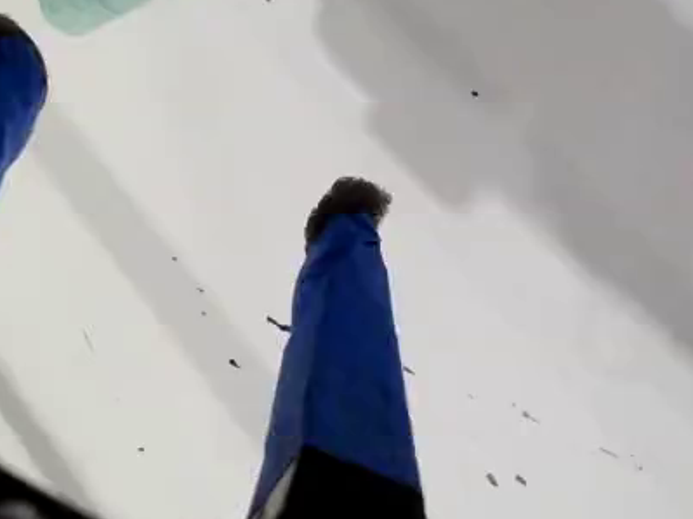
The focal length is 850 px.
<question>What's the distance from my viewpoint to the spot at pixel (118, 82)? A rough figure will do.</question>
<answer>about 10 inches</answer>
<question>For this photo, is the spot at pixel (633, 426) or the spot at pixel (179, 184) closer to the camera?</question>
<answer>the spot at pixel (633, 426)</answer>
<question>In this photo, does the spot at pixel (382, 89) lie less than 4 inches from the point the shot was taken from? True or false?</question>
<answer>false</answer>
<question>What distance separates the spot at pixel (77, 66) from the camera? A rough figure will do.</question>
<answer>about 10 inches</answer>
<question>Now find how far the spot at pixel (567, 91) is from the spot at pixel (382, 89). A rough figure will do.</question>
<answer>about 2 inches</answer>
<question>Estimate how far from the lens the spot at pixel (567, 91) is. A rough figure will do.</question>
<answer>about 7 inches</answer>
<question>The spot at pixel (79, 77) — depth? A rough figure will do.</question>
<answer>about 10 inches</answer>
